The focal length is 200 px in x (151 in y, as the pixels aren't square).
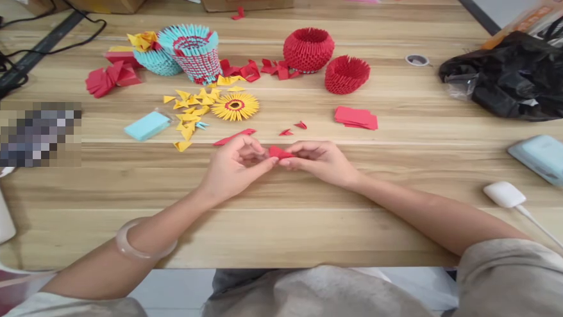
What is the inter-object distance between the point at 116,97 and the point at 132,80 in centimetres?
5.7

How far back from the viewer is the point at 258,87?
40.3 cm

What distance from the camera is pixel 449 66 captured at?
15.83 inches

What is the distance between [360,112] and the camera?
14.74 inches

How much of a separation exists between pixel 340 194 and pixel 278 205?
98mm

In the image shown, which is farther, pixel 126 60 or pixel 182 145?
pixel 126 60

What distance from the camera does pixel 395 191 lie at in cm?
26.6

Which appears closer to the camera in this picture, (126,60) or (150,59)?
(150,59)

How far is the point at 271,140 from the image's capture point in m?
0.36

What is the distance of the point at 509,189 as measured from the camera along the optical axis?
0.978 feet

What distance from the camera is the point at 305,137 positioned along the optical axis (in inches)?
14.26

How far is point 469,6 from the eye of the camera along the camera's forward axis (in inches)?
21.22

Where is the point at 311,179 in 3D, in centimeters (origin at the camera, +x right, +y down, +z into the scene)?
(4.9, 4.3, 32.5)

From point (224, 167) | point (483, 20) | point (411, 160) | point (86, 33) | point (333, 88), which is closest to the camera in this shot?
point (224, 167)

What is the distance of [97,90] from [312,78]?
1.451 ft

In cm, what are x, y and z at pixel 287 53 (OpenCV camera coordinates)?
(1.2, -28.1, 37.2)

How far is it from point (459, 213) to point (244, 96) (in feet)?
1.32

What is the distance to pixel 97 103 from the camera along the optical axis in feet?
1.29

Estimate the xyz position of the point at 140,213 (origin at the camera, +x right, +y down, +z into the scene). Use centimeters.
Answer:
(-20.9, 10.7, 32.1)

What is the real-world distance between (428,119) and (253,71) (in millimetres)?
384

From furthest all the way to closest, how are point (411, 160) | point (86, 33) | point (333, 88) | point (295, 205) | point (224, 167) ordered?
1. point (86, 33)
2. point (333, 88)
3. point (411, 160)
4. point (295, 205)
5. point (224, 167)

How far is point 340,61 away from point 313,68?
0.208 feet

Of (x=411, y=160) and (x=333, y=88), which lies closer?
(x=411, y=160)
